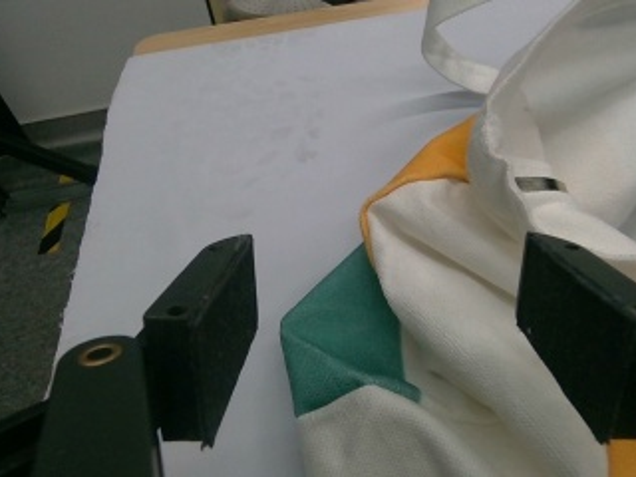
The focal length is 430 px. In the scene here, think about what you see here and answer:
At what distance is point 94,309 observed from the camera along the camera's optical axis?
0.194 m

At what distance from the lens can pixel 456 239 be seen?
14.8 centimetres

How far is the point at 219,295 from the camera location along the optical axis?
8.0 cm

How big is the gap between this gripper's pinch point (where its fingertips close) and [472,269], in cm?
4.9

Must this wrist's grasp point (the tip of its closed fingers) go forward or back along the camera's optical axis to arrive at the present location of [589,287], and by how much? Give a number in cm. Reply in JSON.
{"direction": "back", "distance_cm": 3.8}

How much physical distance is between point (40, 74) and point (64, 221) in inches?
17.71

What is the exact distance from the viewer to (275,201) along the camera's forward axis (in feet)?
0.750

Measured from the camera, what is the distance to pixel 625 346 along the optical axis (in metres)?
0.066

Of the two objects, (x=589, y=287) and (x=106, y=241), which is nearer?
(x=589, y=287)

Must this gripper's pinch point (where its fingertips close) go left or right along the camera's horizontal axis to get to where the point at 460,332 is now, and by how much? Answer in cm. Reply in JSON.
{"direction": "right", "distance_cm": 2.7}

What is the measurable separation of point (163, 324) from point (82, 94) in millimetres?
1503

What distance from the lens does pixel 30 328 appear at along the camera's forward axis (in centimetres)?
95.6

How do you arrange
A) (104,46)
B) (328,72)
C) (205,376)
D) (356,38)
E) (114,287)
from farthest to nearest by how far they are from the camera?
(104,46) > (356,38) > (328,72) > (114,287) > (205,376)

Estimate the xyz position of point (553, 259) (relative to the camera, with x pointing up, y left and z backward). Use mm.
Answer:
(-4, -49, -86)

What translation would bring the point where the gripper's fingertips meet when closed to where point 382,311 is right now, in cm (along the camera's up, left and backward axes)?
(-2.0, -0.8, -4.7)

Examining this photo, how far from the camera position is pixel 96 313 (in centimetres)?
19.2

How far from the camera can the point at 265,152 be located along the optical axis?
0.259 m

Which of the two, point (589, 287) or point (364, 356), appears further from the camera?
point (364, 356)

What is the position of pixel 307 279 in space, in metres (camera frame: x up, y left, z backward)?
(-0.018, 0.005, -0.193)

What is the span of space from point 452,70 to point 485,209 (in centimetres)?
15.3

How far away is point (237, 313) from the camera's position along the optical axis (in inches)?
3.57

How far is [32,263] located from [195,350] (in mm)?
1220

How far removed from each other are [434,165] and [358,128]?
0.107 meters

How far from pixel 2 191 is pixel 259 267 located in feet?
4.441

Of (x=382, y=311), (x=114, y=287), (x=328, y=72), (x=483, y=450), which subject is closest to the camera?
(x=483, y=450)

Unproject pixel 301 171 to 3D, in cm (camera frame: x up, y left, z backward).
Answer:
(3.7, 0.9, -24.3)

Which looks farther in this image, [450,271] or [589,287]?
[450,271]
